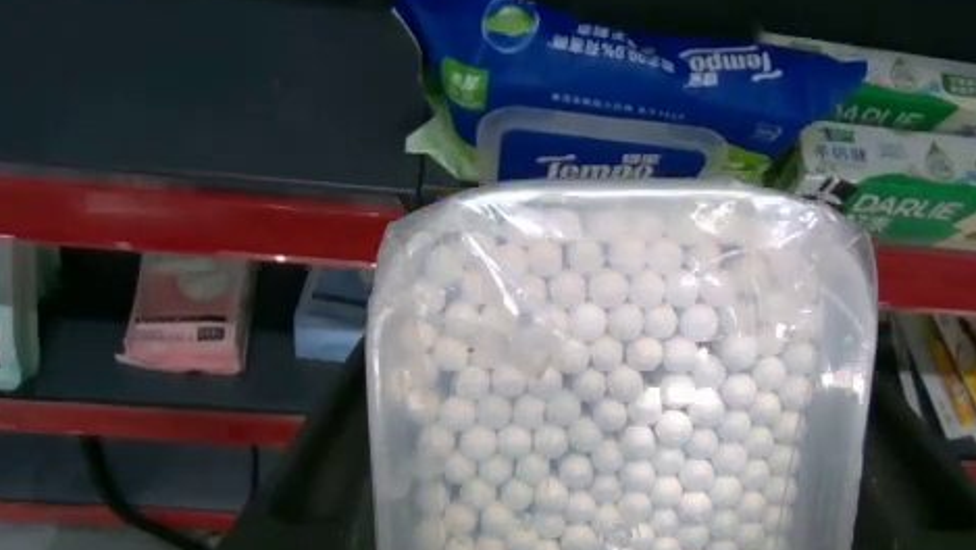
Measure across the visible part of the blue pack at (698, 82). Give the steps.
Actual size ≈ 18.6 cm
Opposite edges: (427, 82), (860, 82)
Size in the image = 860 − 427 = 433 px
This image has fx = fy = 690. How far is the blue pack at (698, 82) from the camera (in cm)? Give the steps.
Distance from the camera = focal length × actual size / size in the image = 690 × 18.6 / 433 = 29.6 cm
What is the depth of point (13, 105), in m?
0.362
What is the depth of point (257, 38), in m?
0.401
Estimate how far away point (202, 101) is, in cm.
37.7
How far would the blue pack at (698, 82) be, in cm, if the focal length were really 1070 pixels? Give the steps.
Distance from the camera = focal length × actual size / size in the image = 1070 × 18.6 / 433 = 46.0 cm
